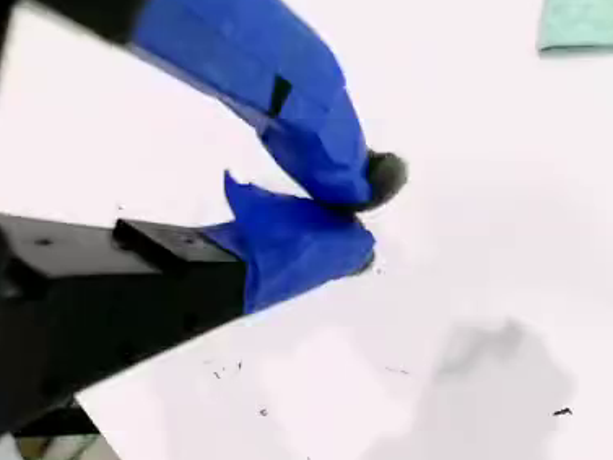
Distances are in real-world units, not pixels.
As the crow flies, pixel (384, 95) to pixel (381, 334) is 0.078 meters.
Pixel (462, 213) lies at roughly 0.188 meters from the camera.
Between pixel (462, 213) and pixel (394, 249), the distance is 0.026 meters.
